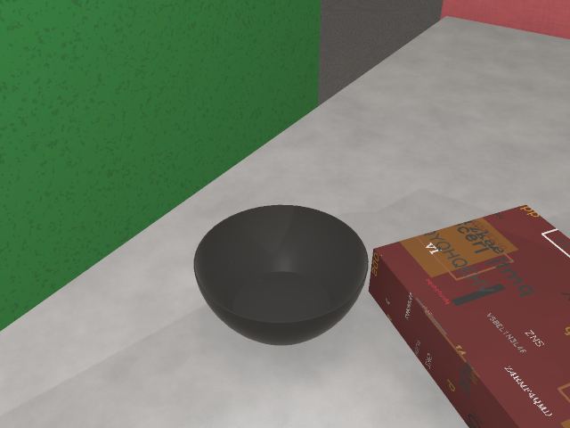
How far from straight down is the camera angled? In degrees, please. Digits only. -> 53
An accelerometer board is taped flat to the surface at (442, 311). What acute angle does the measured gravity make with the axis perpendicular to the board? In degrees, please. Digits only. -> 0
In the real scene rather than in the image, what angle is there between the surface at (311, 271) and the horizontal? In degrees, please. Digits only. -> 51
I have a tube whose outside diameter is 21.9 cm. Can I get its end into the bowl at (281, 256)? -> nope
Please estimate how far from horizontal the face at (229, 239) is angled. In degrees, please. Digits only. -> 71
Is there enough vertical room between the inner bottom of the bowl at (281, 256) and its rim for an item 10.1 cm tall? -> nope
